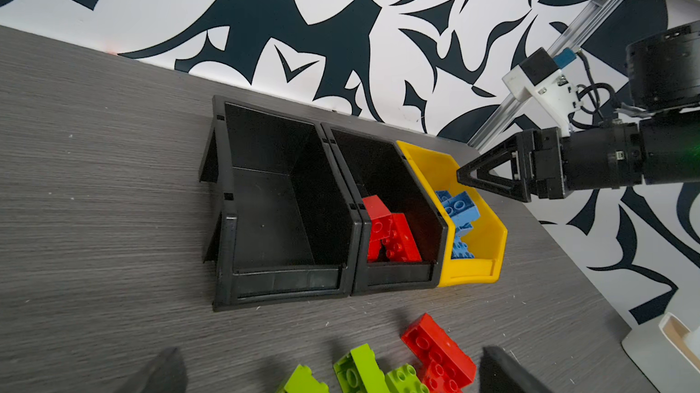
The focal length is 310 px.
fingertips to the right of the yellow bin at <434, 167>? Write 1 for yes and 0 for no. 0
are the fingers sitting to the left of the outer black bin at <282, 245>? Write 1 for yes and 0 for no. 0
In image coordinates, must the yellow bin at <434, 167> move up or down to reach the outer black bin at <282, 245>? down
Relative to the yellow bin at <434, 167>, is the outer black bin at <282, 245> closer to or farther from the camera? closer
